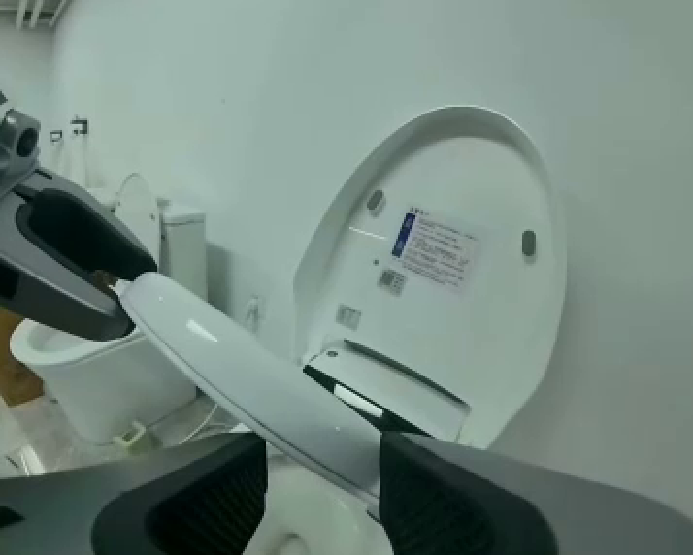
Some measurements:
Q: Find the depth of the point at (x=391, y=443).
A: 0.09 m
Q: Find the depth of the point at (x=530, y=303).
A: 0.41 m
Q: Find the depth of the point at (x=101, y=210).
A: 0.17 m
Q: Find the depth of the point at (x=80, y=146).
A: 1.60 m
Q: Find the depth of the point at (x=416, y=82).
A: 0.53 m
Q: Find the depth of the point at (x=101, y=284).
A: 0.13 m
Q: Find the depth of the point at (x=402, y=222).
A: 0.52 m
